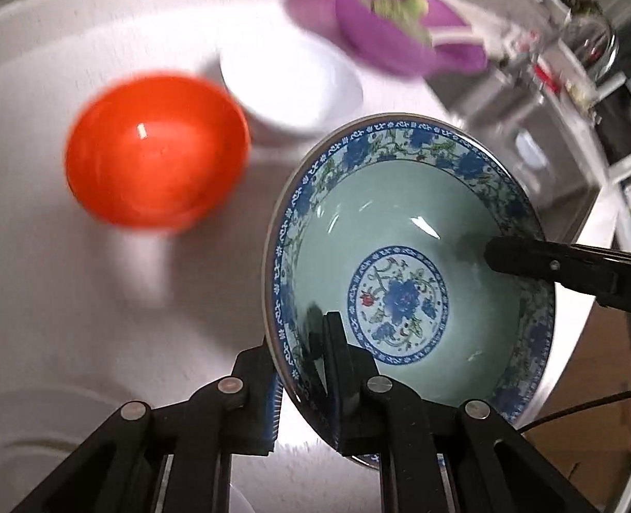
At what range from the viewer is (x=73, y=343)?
0.144 m

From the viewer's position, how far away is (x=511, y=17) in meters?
0.521

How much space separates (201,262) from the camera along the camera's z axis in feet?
0.620

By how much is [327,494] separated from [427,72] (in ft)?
1.335

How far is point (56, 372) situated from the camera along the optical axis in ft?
0.440

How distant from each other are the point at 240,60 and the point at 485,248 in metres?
0.240

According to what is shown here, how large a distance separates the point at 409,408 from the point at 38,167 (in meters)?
0.259

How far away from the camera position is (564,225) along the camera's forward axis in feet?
2.159

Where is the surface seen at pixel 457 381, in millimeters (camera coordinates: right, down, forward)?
(72, 64, 141)

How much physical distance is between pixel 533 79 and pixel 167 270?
0.910m

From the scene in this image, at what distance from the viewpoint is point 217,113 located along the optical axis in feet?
0.610

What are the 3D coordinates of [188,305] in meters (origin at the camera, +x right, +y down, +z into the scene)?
(-0.076, 0.030, 0.179)

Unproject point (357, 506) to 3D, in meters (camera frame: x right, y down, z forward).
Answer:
(0.032, 0.181, 0.176)

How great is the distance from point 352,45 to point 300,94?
11.5cm

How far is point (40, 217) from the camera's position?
0.499 feet

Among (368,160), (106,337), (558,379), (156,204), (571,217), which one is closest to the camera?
(368,160)

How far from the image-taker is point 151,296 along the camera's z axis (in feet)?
0.563

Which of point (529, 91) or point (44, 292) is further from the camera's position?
point (529, 91)

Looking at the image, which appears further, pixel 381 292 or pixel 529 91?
pixel 529 91

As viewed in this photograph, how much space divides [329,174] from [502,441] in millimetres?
109

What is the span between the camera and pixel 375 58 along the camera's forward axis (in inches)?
11.71

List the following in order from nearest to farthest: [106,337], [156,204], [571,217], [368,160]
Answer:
[368,160] < [106,337] < [156,204] < [571,217]
